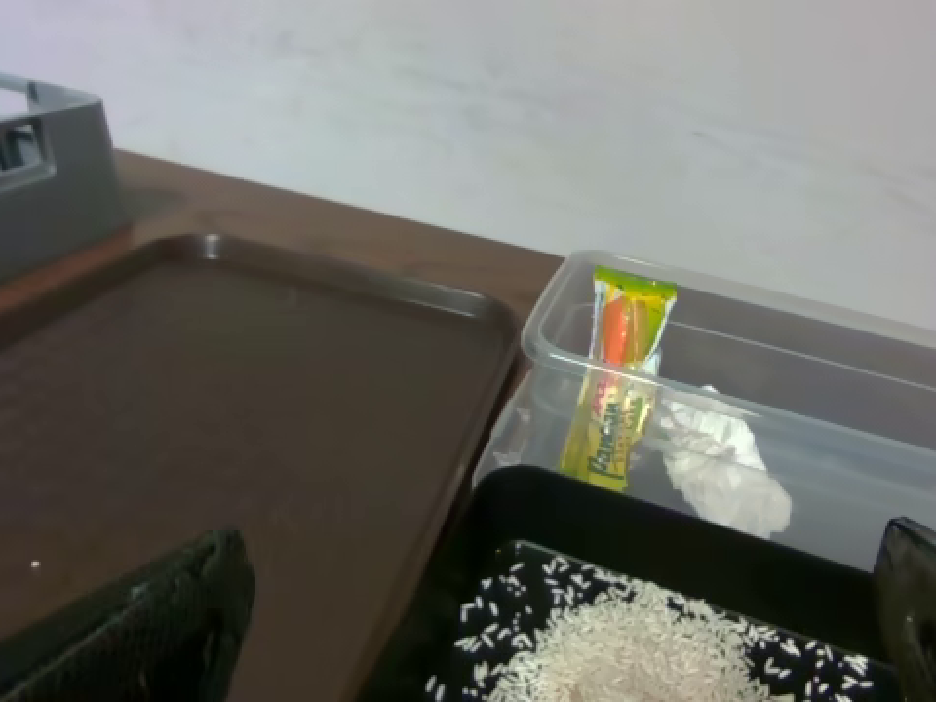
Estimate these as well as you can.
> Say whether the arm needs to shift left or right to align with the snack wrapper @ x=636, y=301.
right
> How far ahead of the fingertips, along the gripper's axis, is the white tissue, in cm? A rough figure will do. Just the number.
20
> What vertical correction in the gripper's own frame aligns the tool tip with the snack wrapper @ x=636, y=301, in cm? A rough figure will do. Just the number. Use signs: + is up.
-5
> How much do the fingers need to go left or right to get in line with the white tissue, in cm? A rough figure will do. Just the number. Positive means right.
9
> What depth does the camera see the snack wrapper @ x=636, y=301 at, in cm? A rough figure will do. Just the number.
35
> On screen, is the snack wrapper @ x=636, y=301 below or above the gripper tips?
above
